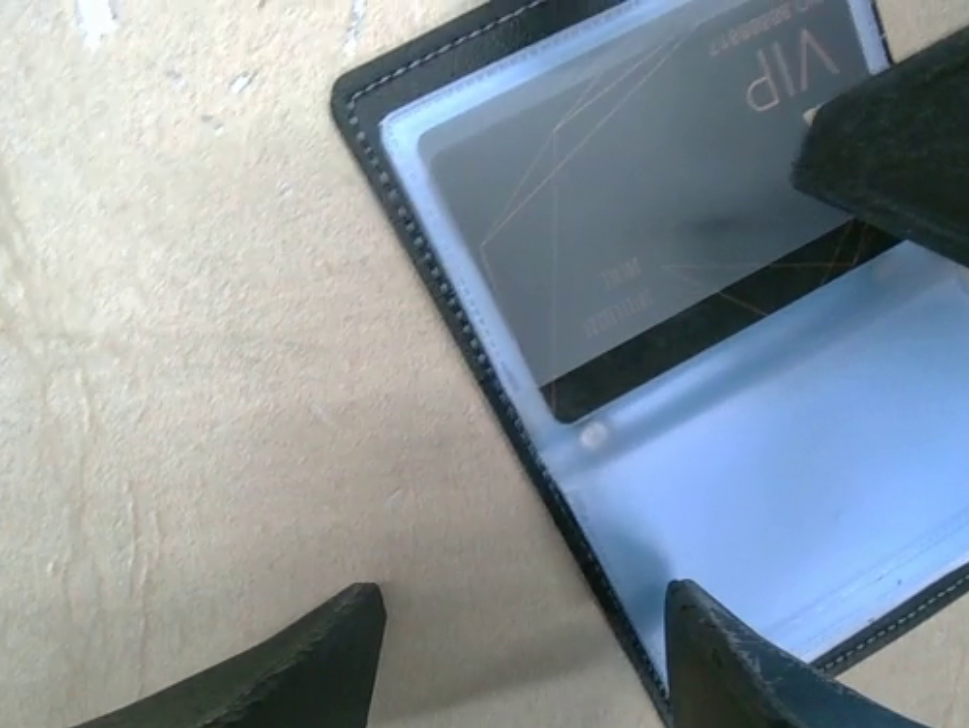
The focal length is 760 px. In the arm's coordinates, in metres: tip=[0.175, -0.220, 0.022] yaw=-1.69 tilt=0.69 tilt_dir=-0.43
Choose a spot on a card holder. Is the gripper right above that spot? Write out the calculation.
Card holder: pixel (805, 485)
Going straight down, the gripper lands at: (510, 580)
Gap right in the image ≈ 0.065 m
Gap up in the image ≈ 0.018 m
Image right, in the arm's axes = (cos(yaw), sin(yaw)) = (cos(-1.69), sin(-1.69)) = (-0.119, -0.993)
Image up, in the arm's axes = (-sin(yaw), cos(yaw)) = (0.993, -0.119)
Move = gap right × image right + gap up × image up = 0.065 × (-0.119, -0.993) + 0.018 × (0.993, -0.119) = (0.010, -0.067) m
Goal = tip + move = (0.175, -0.220) + (0.010, -0.067) = (0.185, -0.287) m
Distance to move = √(0.010² + (-0.067)²) = 0.068 m
Lined up (within 0.02 m)? 0.068 ≥ 0.02, so no
